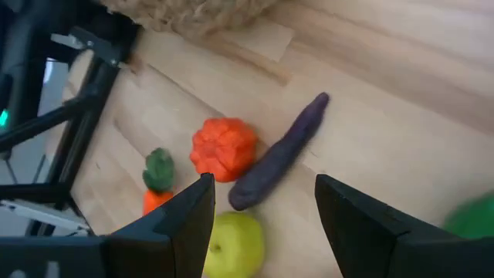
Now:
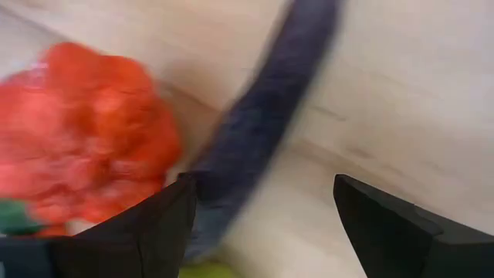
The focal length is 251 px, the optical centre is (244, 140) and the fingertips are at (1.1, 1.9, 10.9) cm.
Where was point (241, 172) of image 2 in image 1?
[274, 171]
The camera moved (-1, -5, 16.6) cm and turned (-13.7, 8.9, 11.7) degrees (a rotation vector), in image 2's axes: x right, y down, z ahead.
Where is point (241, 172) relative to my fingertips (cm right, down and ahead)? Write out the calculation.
In image 1: (274, 171)
Lens distortion: small
With the camera's turn undone = (274, 171) rotated by (13.7, -8.9, -11.7) degrees = (234, 108)
Shift in y = 108 - 172 = -64 px
Pixels from centre = 108 - 140 = -32 px
Depth = (focal length · move down - pixels from centre · move ahead) / shift = (251 · (-5) - (-32) · 16.6) / (-64) = (-1255 - (-531.2)) / (-64) = -723.8 / (-64) = 11.3 cm
Right of the camera = (x - centre x) · depth / focal length = (241 - 244) · 11.3 / 251 = -0.1 cm
Down from the camera = (y - centre y) · depth / focal length = (172 - 140) · 11.3 / 251 = 1.4 cm
From the fingertips = (right, down, depth) - fingertips = (-0.1, 1.4, 11.3) - (1.1, 1.9, 10.9) = (-1.2, -0.5, 0.4) cm
If I closed now, would that point be between the fingertips? maybe
